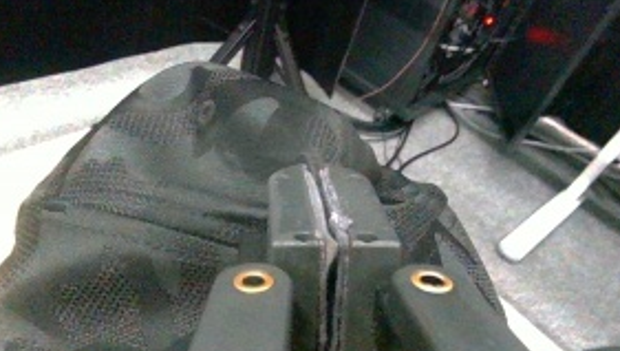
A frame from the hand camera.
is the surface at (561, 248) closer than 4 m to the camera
Yes
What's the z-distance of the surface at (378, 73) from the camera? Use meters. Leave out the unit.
1.65
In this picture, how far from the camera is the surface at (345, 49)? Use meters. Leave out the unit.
1.41
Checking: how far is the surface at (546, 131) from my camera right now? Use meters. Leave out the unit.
2.01
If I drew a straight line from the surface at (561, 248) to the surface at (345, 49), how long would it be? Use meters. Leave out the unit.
0.91
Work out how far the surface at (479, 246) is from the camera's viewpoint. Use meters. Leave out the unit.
1.46
